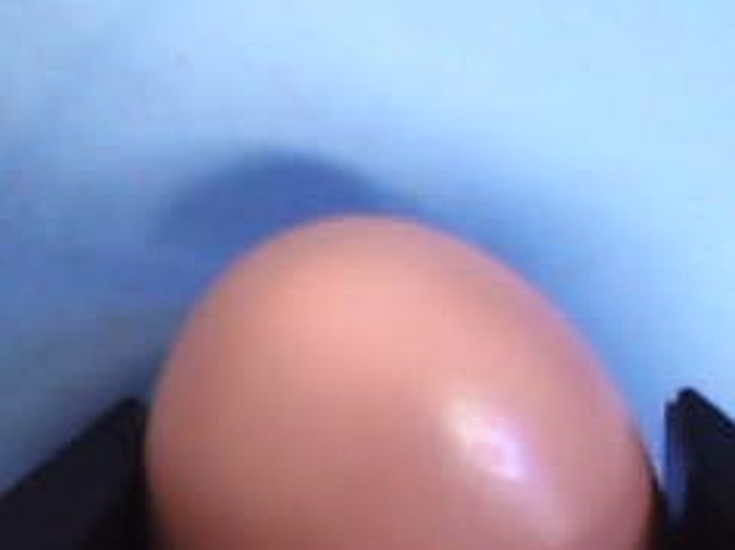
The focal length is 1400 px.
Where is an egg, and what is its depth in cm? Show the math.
Pixel: (403, 495)
Edges: (152, 526), (659, 526)
Apparent size = 659 - 152 = 507 px
Real size ~ 3.9 cm
Depth = focal length * real size / apparent size = 1400 * 3.9 / 507 = 10.8 cm
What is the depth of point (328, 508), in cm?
10.2
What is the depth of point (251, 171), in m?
0.154
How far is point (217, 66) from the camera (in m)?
0.155
